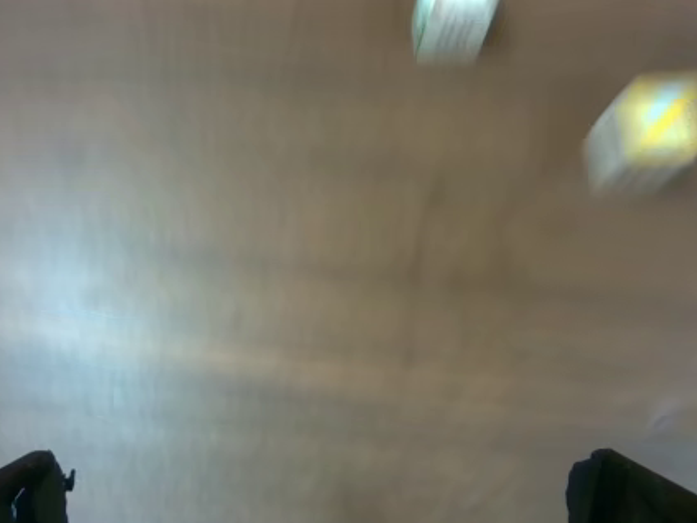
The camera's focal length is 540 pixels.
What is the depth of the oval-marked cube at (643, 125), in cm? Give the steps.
Real size: about 4.1 cm
Endpoints: (616, 98), (685, 167)
Apparent size = sqrt((685 - 616)^2 + (167 - 98)^2) = 98 px
Distance = focal length * real size / apparent size = 540 * 4.1 / 98 = 22.6 cm
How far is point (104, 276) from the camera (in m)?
0.228
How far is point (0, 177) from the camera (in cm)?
24.0
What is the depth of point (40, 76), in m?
0.252
